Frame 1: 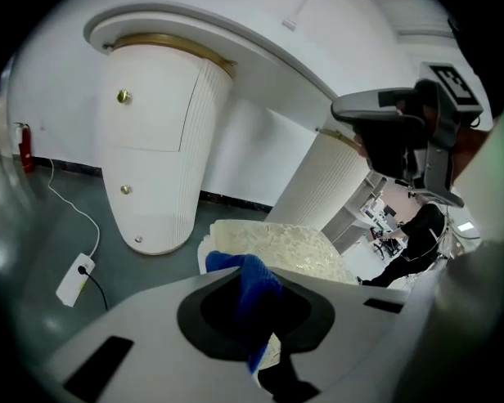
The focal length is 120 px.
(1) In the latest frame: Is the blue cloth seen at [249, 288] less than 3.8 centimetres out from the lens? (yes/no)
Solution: No
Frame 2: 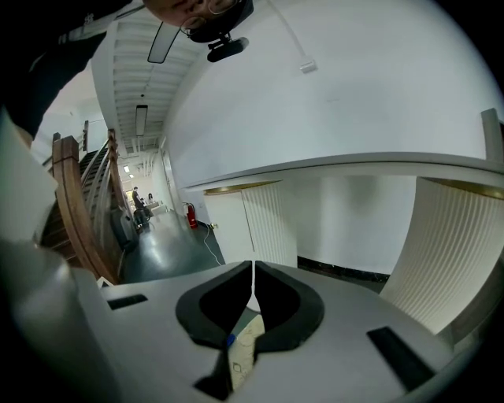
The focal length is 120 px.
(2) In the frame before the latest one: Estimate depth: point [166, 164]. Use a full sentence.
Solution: The camera is separated from point [166, 164] by 28.5 centimetres.
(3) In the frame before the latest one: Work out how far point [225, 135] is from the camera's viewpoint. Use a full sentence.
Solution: From where the picture was taken, point [225, 135] is about 66.9 centimetres away.
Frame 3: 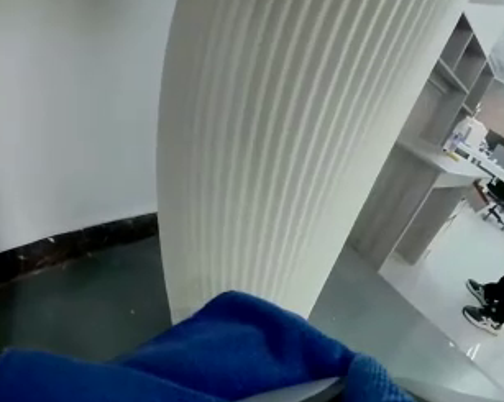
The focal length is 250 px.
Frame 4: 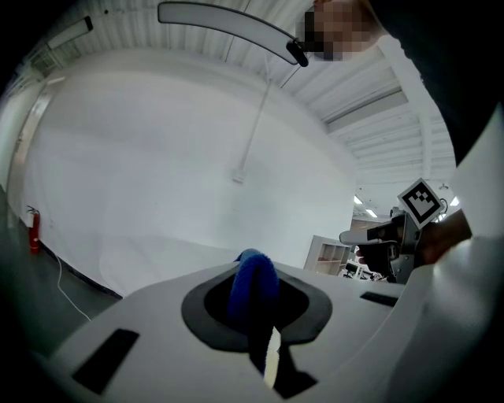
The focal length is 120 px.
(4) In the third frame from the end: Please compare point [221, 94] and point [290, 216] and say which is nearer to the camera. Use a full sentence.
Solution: In the comparison between point [221, 94] and point [290, 216], the closer to the camera is point [290, 216].
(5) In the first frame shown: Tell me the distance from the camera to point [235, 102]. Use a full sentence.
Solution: Relative to the camera, point [235, 102] sits at a depth of 58.2 centimetres.
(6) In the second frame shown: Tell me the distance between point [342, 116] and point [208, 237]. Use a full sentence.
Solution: The estimated distance from point [208, 237] to point [342, 116] is 177.6 centimetres.
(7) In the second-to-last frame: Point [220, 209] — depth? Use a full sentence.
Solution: The photo places point [220, 209] at a depth of 30.3 centimetres.
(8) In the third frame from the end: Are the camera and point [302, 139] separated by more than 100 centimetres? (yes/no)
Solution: No
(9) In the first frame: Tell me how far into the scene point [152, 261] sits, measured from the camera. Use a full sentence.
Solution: The depth of point [152, 261] is 41.2 centimetres.
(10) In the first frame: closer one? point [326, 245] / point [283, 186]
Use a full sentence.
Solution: In the comparison between point [326, 245] and point [283, 186], the closer to the camera is point [326, 245].
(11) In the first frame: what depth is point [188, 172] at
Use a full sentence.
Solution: Point [188, 172] sits 36.2 centimetres from the camera.
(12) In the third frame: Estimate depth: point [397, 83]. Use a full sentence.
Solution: In camera coordinates, point [397, 83] has a depth of 22.3 centimetres.
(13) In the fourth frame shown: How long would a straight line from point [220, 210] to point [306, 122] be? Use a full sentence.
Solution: From point [220, 210] to point [306, 122] it is 139.4 centimetres.
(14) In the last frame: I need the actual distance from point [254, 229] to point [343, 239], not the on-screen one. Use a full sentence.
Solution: In the real scene, point [254, 229] and point [343, 239] are separated by 81.9 centimetres, point to point.
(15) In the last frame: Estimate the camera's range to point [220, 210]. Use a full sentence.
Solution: The range from the camera to point [220, 210] is 87.0 centimetres.
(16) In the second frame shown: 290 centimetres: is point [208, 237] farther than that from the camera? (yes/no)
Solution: No
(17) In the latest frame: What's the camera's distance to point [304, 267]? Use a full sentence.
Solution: Point [304, 267] sits 124.0 centimetres from the camera.
